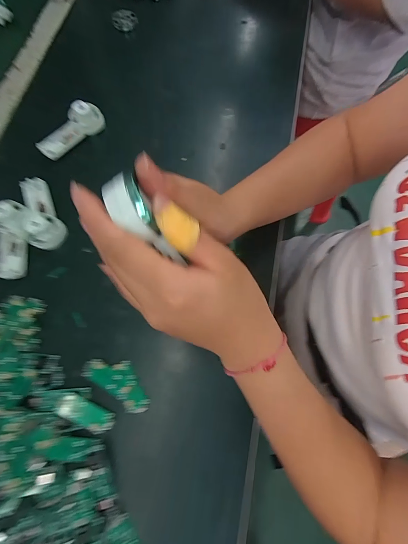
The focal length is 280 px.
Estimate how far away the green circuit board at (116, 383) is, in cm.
28.0
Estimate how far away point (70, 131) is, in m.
0.354
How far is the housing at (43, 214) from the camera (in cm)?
32.7
